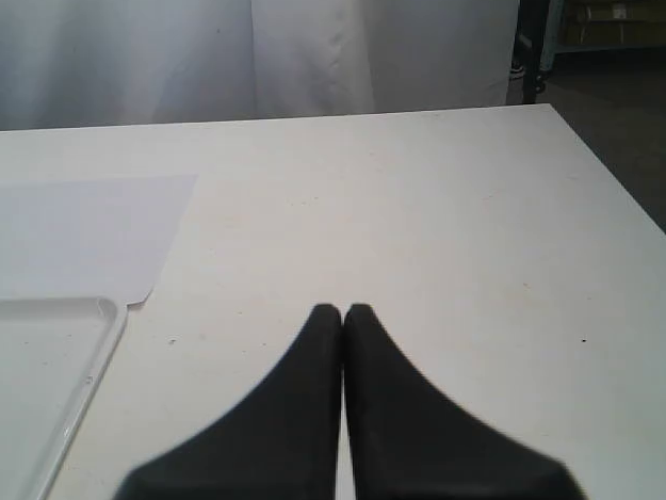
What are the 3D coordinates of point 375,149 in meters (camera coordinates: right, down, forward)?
(0.049, -0.115, 0.599)

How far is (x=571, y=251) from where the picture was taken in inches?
17.09

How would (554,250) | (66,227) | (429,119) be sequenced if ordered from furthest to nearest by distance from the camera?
(429,119)
(66,227)
(554,250)

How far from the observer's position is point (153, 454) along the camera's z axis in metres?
0.299

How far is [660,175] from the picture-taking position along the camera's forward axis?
214.8cm

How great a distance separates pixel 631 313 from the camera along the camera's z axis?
37.3 cm

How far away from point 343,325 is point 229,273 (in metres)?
0.332

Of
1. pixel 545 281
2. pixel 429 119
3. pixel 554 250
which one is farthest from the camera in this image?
pixel 429 119

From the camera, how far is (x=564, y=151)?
1.894 feet

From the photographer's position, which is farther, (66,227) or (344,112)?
(344,112)

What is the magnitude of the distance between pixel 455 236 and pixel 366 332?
37.0cm

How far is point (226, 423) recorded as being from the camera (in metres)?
0.071

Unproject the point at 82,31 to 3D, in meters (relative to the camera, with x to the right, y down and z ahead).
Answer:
(-0.369, -0.322, 0.769)

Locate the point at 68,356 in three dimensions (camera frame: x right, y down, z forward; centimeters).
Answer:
(-17.7, 7.1, 35.9)

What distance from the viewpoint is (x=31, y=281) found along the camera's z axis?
1.402 feet

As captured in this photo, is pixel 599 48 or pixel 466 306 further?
pixel 599 48

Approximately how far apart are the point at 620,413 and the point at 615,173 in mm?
2156

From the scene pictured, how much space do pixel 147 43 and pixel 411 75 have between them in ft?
1.395

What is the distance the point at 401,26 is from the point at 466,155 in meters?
0.359

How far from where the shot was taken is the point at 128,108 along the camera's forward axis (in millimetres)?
830

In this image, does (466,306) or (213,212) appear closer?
(466,306)

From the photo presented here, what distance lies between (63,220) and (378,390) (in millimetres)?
499

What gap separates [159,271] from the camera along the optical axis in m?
0.432
